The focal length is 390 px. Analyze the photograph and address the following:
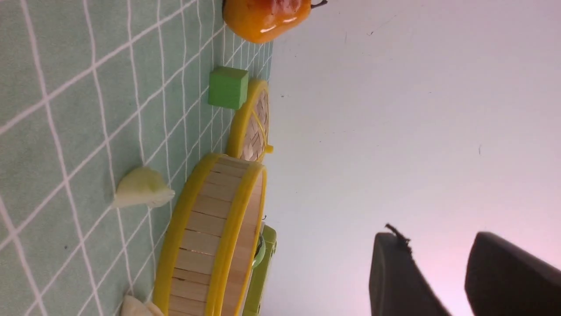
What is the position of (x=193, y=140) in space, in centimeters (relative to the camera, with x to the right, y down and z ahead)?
(-9.9, -2.5, 43.9)

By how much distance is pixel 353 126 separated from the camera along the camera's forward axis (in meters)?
0.82

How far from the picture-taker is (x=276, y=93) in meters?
0.82

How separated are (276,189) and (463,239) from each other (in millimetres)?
441

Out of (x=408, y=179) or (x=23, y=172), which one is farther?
(x=408, y=179)

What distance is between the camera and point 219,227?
413 millimetres

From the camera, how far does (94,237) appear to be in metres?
0.28

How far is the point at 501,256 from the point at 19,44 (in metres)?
0.20

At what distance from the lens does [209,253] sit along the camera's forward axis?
0.40 metres

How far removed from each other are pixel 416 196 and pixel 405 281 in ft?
2.71

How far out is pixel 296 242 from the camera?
99.4 cm

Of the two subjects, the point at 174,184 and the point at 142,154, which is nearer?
the point at 142,154

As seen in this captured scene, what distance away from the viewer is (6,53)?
168mm

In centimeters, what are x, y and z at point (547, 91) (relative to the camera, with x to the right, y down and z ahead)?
(48.1, -13.0, 72.5)

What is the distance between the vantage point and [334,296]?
3.467 ft

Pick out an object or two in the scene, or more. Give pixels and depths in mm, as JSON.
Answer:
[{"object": "pale green dumpling", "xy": [142, 188], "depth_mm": 300}, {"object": "steamer", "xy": [210, 237], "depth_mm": 407}]

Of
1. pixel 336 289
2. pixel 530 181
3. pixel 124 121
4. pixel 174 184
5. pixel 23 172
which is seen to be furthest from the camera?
pixel 336 289

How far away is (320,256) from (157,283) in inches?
25.68
